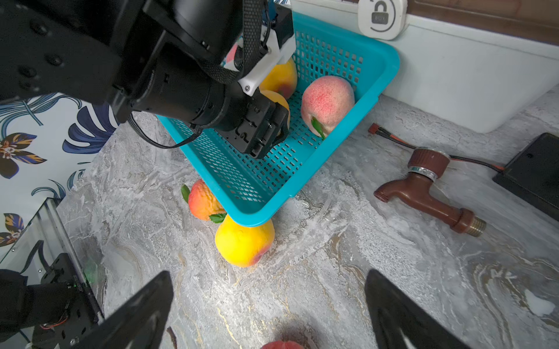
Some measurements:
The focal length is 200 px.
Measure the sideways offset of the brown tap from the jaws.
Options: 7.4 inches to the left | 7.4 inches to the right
7.4 inches to the right
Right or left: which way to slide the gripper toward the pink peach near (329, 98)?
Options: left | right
right
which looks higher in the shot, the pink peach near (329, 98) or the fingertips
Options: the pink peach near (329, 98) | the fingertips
the pink peach near (329, 98)
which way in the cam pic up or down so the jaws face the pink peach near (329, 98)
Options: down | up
up
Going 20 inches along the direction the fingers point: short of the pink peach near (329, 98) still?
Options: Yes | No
No
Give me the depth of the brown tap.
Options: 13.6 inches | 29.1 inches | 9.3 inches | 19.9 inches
9.3 inches
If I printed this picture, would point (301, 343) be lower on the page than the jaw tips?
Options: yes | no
yes
